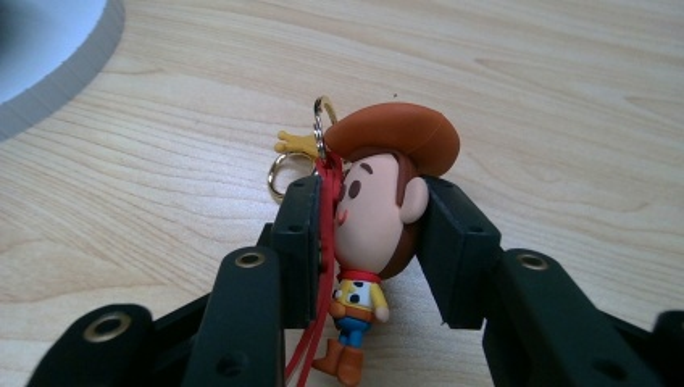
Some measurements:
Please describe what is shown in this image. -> A black two-fingered gripper is positioned around a small cowboy figure keychain with a brown hat and a red strap, above a light wood-grain surface with part of a pale, round-edged object visible in the upper left corner.
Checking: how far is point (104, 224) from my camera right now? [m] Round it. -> 0.14 m
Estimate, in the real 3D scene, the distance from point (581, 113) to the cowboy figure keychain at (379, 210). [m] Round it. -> 0.14 m
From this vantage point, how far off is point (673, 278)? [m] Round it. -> 0.13 m
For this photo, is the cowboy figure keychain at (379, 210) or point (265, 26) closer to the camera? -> the cowboy figure keychain at (379, 210)
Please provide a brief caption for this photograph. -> Cowboy keychain between gripper fingers
